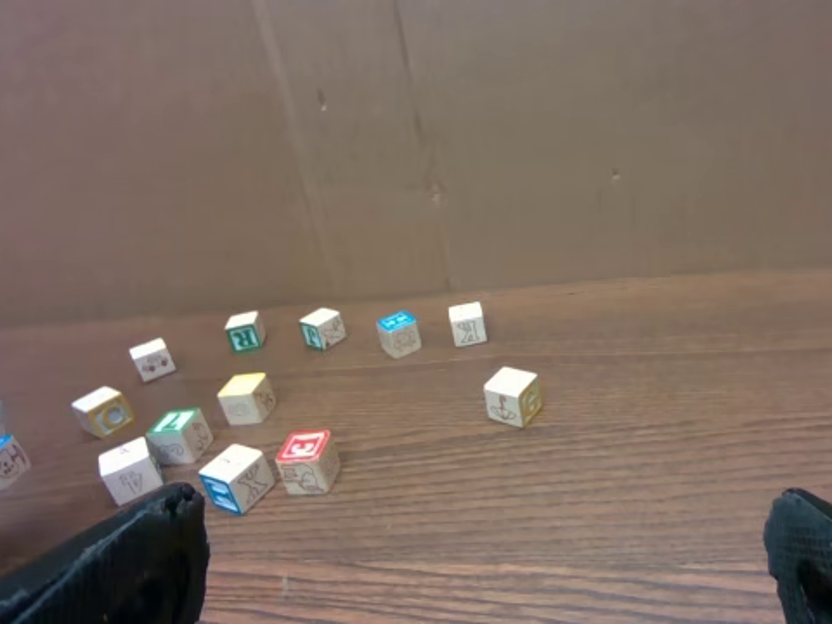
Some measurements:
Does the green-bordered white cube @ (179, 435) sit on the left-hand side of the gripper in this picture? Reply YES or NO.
YES
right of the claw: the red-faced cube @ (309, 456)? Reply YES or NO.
NO
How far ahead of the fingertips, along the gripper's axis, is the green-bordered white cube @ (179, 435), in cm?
26.7
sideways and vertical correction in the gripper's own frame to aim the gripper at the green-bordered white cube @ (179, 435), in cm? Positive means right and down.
(-24.1, 18.8)
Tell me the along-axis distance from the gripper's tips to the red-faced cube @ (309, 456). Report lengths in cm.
22.0
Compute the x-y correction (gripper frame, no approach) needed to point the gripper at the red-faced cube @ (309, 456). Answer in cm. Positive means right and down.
(-12.5, 16.8)
